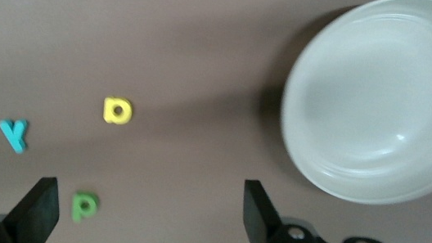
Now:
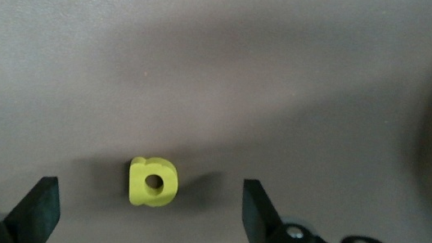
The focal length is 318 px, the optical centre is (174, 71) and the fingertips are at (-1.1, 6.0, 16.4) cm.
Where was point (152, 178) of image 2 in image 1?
[117, 108]
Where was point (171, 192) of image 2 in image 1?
[129, 116]
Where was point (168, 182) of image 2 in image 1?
[126, 110]
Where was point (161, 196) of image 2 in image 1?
[123, 118]
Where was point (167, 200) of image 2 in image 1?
[125, 120]
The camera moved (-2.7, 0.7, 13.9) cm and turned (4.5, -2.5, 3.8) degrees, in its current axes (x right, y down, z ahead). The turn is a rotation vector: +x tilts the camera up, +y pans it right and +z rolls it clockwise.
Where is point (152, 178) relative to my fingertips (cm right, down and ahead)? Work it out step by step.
Same point in image 1: (117, 108)
Lens distortion: small
Without the rotation = (117, 108) rotated by (-4.5, 2.5, -3.8) degrees = (134, 137)
Parallax in y = 137 - 178 = -41 px
Pixels from centre = 137 - 71 = 66 px
Depth = (focal length · move down - pixels from centre · move ahead) / parallax = (318 · 0.7 - 66 · 13.9) / (-41) = (222.6 - 917.4) / (-41) = -694.8 / (-41) = 16.9 cm
Right of the camera = (x - centre x) · depth / focal length = (152 - 174) · 16.9 / 318 = -1.2 cm
Down from the camera = (y - centre y) · depth / focal length = (178 - 71) · 16.9 / 318 = 5.7 cm
Offset = (right, down, depth) - fingertips = (-1.2, 5.7, 16.9) - (-1.1, 6.0, 16.4) = (-0.1, -0.3, 0.5) cm
Would the fingertips close on that exact spot? maybe
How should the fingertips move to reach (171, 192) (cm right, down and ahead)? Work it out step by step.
Same point in image 1: (129, 116)
Lens distortion: small
Without the rotation = (129, 116) rotated by (-4.5, 2.5, -3.8) degrees = (146, 144)
Parallax in y = 144 - 192 = -48 px
Pixels from centre = 144 - 71 = 73 px
Depth = (focal length · move down - pixels from centre · move ahead) / parallax = (318 · 0.7 - 73 · 13.9) / (-48) = (222.6 - 1014.7) / (-48) = -792.1 / (-48) = 16.5 cm
Right of the camera = (x - centre x) · depth / focal length = (171 - 174) · 16.5 / 318 = -0.2 cm
Down from the camera = (y - centre y) · depth / focal length = (192 - 71) · 16.5 / 318 = 6.3 cm
Offset = (right, down, depth) - fingertips = (-0.2, 6.3, 16.5) - (-1.1, 6.0, 16.4) = (0.9, 0.3, 0.1) cm
Would the fingertips close on that exact spot? yes
